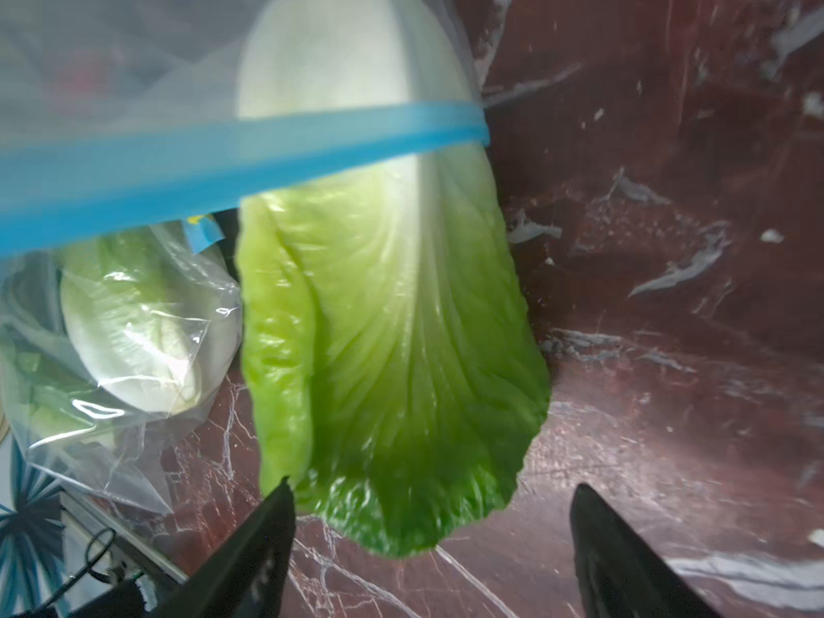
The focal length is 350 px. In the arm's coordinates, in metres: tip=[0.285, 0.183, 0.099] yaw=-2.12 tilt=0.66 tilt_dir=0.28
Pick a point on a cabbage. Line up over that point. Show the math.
Cabbage: at (394, 370)
Spot straight below the gripper: (457, 474)
Offset right in the image ≈ -0.017 m
Offset up in the image ≈ 0.031 m
Image right, in the arm's axes = (cos(yaw), sin(yaw)) = (cos(-2.12), sin(-2.12)) = (-0.522, -0.853)
Image up, in the arm's axes = (-sin(yaw), cos(yaw)) = (0.853, -0.522)
Move = offset right * image right + offset up * image up = -0.017 * (-0.522, -0.853) + 0.031 * (0.853, -0.522) = (0.035, -0.002) m
Target = tip + move = (0.285, 0.183) + (0.035, -0.002) = (0.320, 0.181) m
Length of the move = sqrt(0.035^2 + (-0.002)^2) = 0.035 m
Lined up before the move (within 0.02 m)? 0.035 >= 0.02, so no
